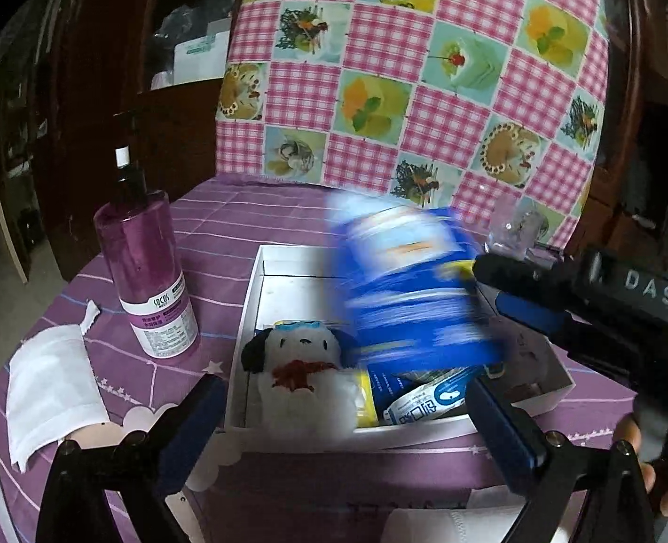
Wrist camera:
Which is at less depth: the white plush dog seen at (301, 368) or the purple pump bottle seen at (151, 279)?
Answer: the white plush dog
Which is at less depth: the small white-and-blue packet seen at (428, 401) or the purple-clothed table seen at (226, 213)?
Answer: the small white-and-blue packet
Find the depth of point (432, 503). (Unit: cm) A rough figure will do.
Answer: 13 centimetres
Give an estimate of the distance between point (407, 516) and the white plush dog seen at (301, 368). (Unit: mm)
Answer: 91 millimetres
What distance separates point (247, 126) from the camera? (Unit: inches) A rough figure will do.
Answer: 19 inches
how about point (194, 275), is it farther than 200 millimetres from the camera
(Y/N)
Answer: Y
